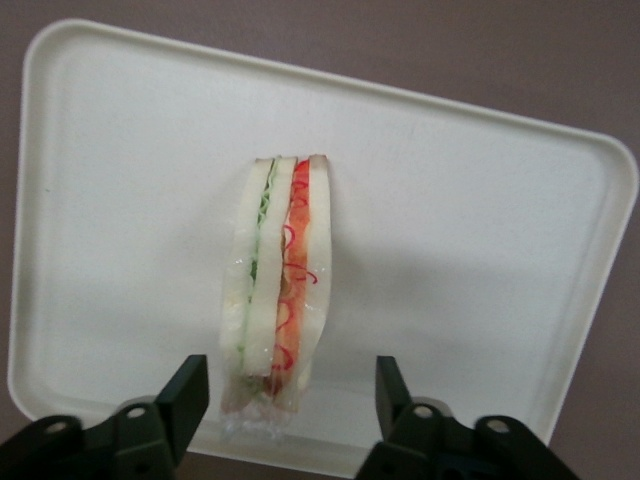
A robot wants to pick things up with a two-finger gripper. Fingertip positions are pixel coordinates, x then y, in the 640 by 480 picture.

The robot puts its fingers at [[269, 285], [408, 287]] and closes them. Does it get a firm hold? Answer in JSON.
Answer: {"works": false, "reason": "finger_hits_object"}

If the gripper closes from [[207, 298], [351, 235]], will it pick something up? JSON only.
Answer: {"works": true}

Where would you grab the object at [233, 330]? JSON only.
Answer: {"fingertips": [[207, 285], [348, 293]]}

